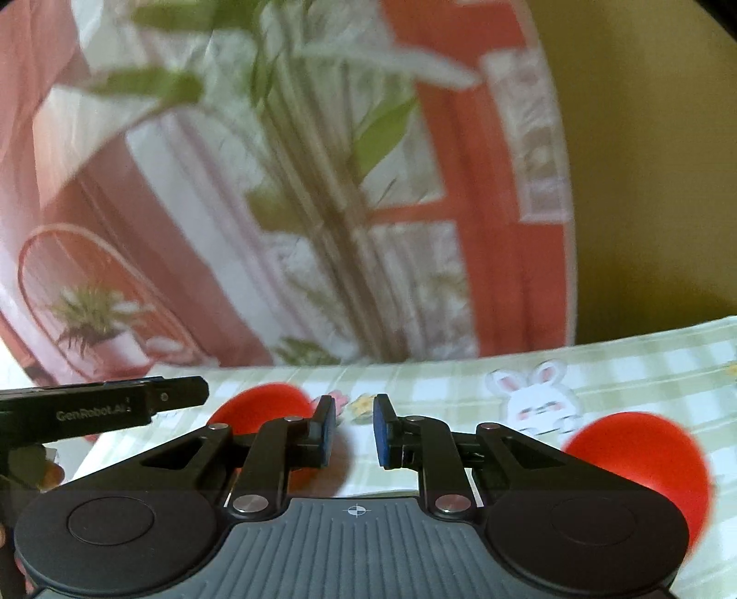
Going by depth from the camera, is the surface at (489, 283) the nearer one relative to the surface at (569, 111)? Return a boolean.
Answer: false
In this picture, how far from the camera is the surface at (542, 161)?
Answer: Depth: 22.9 centimeters.
Is the surface at (583, 252) less than 70 centimeters out from the lens? Return a boolean.
Answer: true
How far is the surface at (82, 486) to the surface at (569, 111)?
Answer: That's roughly 35.2 centimeters.
Is the surface at (299, 67) more than 10 centimeters from where the picture was taken? Return a boolean.
Answer: true
i need the depth for the surface at (82, 486)
Answer: About 4.8 centimeters from the camera.
What depth would a depth sensor at the camera report for the surface at (418, 554)?
Answer: Estimated at 4.5 centimeters.
